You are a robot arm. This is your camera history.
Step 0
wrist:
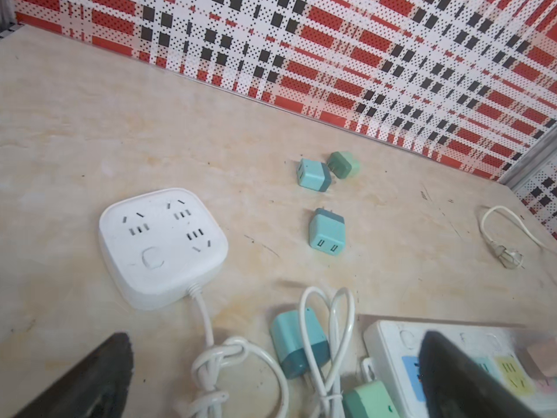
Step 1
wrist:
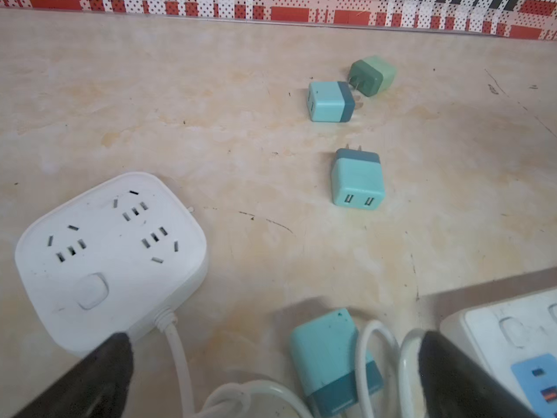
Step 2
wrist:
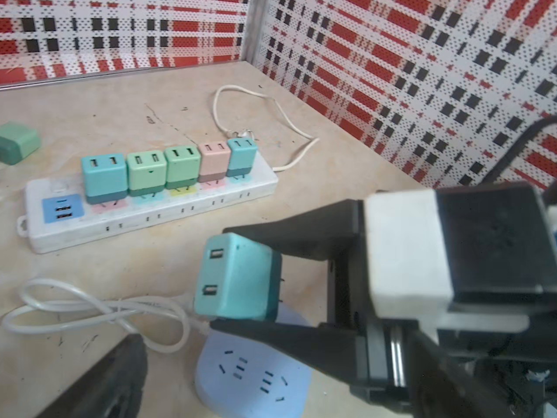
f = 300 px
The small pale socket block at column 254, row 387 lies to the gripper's left.
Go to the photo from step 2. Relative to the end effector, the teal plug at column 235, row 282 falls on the left.
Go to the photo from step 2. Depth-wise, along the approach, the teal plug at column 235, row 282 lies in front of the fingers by 5.4 cm.
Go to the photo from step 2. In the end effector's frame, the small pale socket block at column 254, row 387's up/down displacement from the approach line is 16.7 cm down.
